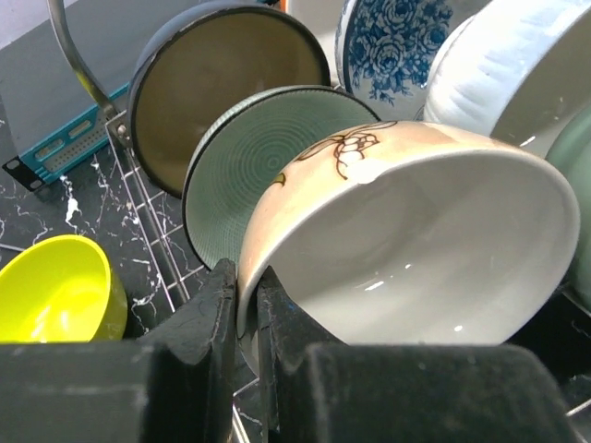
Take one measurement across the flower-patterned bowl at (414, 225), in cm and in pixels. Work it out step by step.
Actual size ~ 10.6 cm
Opposite edges: (240, 256), (578, 216)
Size in pixels = sqrt((578 - 240)**2 + (256 - 216)**2) = 340 px
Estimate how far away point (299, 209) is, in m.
0.107
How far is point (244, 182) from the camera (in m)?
0.202
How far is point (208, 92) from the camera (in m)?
0.230
